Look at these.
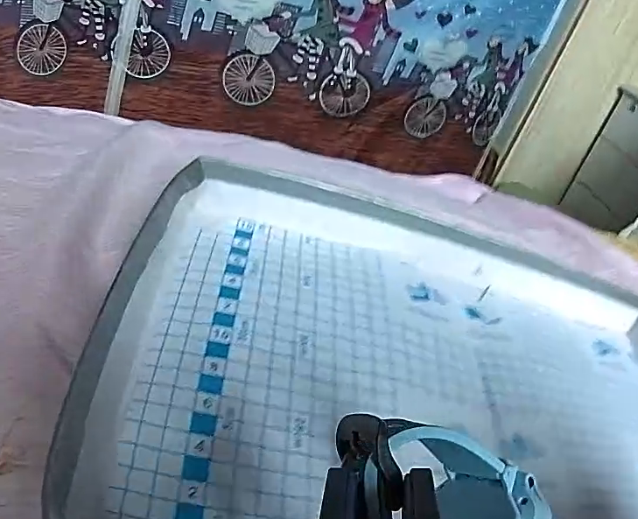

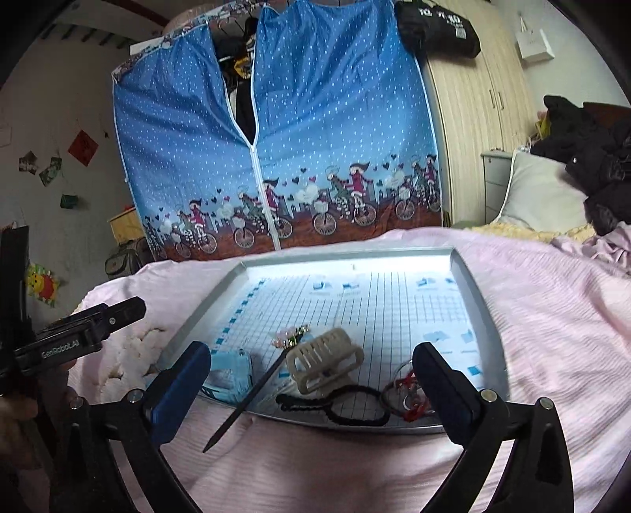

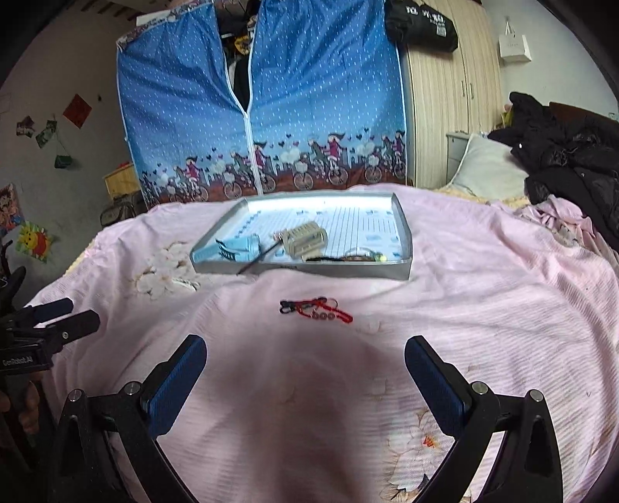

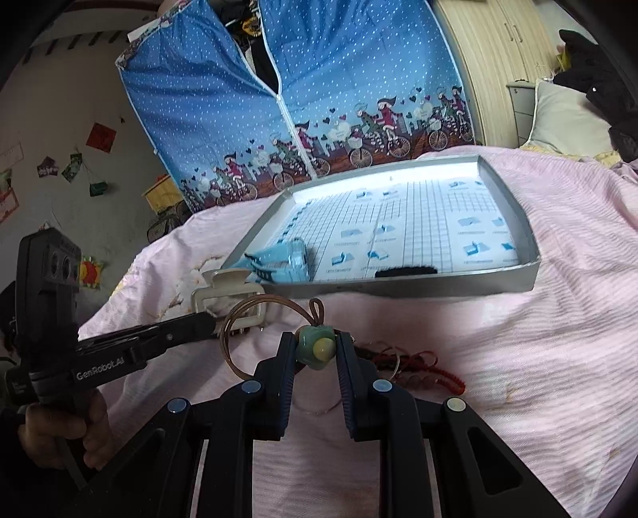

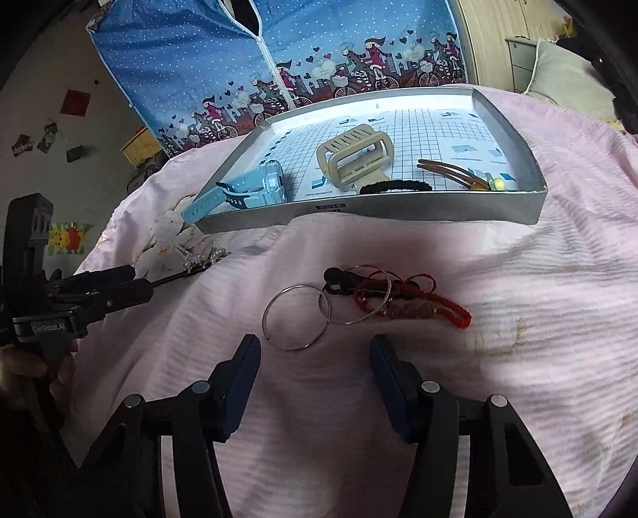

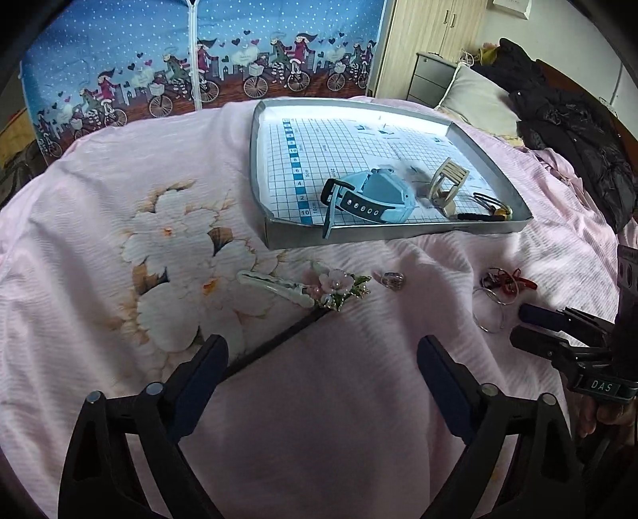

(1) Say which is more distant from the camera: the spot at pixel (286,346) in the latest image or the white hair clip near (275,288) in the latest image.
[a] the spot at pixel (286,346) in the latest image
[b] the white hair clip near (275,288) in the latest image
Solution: b
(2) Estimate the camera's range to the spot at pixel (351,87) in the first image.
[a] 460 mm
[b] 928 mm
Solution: b
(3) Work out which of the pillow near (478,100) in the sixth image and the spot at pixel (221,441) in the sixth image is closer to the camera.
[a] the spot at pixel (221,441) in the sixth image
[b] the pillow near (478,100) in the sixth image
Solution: a
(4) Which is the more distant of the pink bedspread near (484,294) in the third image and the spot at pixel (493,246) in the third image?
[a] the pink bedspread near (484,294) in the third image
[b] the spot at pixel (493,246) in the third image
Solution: b
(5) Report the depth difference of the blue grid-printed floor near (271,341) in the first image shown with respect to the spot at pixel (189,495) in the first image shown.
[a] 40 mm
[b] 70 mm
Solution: b
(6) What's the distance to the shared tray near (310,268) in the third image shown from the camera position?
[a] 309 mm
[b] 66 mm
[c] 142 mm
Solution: a
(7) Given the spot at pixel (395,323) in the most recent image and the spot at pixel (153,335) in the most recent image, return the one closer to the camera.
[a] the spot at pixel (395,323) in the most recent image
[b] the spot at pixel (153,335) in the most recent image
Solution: b
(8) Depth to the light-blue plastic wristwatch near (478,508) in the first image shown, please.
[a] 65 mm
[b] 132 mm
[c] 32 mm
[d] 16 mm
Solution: b
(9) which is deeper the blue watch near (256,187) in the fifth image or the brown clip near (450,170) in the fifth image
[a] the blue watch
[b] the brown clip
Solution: a
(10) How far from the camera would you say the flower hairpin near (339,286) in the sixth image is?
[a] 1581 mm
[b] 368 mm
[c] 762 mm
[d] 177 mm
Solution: d
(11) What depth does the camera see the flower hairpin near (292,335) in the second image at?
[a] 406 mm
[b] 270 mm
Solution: b
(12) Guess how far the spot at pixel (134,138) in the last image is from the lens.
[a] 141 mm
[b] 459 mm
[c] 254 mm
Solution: c
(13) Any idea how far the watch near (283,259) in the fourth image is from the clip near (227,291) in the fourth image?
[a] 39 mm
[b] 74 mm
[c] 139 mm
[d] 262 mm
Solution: b
